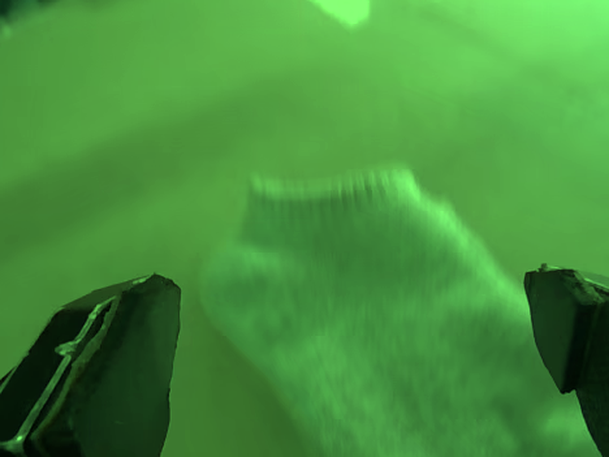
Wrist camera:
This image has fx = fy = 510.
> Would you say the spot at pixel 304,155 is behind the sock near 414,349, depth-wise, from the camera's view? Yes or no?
Yes
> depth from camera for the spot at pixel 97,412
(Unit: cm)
Somewhere near 6.2 centimetres.
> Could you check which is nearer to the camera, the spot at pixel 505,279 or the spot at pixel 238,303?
The spot at pixel 505,279 is in front.
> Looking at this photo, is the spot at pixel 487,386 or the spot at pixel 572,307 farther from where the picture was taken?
The spot at pixel 487,386 is the more distant one.
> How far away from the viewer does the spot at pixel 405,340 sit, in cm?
Depth: 14.8 centimetres.
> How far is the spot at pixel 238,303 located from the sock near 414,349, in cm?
The distance is about 6.3 centimetres.
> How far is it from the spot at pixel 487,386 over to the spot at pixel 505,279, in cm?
They're about 3.3 centimetres apart.
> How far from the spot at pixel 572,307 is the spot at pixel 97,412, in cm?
My estimate is 7.2 centimetres.
